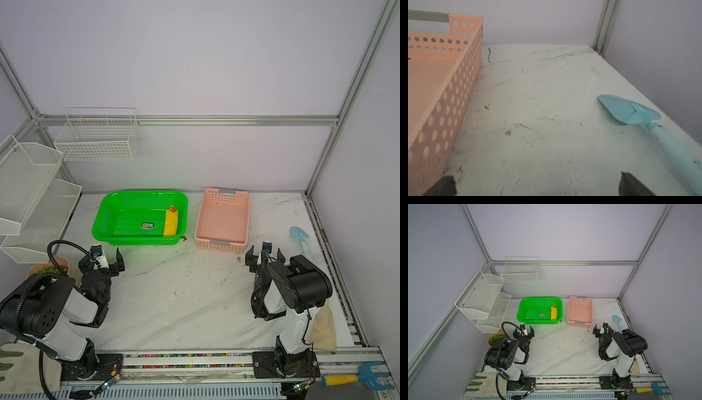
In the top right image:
From the camera, how far is the light-blue trowel at pixel 634,112?
(1) 1.028m (2) 0.488m (3) 0.232m
=> 3
Sideways, where's the light-blue trowel at pixel 634,112 compared to the fingertips?
(1) left by 0.138m (2) right by 0.138m
=> 2
